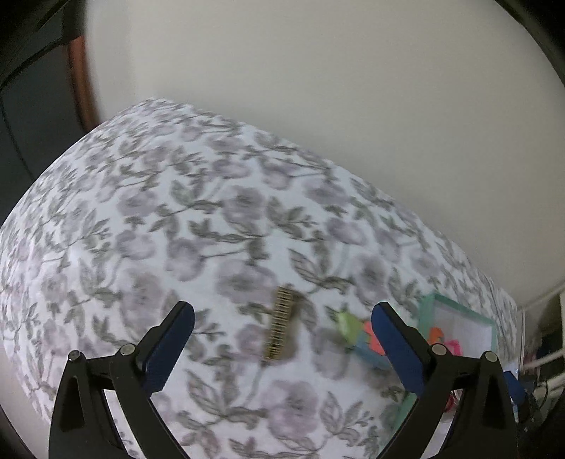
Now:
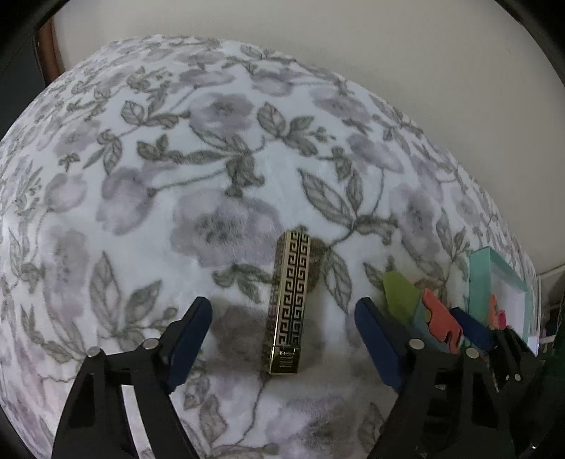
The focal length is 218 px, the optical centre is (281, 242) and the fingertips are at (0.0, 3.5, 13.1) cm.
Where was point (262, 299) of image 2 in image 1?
[264, 322]
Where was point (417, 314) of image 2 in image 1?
[359, 338]
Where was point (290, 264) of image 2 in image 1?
[280, 304]
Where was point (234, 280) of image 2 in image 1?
[250, 311]
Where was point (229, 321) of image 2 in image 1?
[245, 332]
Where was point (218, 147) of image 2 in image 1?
[241, 231]
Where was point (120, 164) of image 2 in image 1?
[179, 235]
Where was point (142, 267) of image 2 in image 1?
[198, 300]
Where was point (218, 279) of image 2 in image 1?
[241, 310]
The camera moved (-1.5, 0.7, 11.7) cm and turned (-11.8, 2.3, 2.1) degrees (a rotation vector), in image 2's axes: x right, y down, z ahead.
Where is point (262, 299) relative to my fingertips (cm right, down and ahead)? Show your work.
Match in image 1: (264, 322)
Lens distortion: too large to triangulate
Depth ≈ 12.8 cm
Right of the camera = (x − centre x) × depth / focal length = (262 − 281) × 12.8 / 218 = -1.1 cm
Down from the camera = (y − centre y) × depth / focal length = (299 − 242) × 12.8 / 218 = 3.3 cm
Offset = (right, down, depth) − fingertips = (-1.1, 3.3, 12.8) − (0.0, 3.5, 13.1) = (-1.1, -0.2, -0.3) cm
Between the fingers? yes
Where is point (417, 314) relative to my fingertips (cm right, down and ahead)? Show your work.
Match in image 1: (359, 338)
Lens distortion: too large to triangulate
Depth ≈ 12.7 cm
Right of the camera ≈ 9.7 cm
Down from the camera ≈ 5.1 cm
Offset = (right, down, depth) − fingertips = (9.7, 5.1, 12.7) − (0.0, 3.5, 13.1) = (9.7, 1.6, -0.4) cm
Between the fingers? no
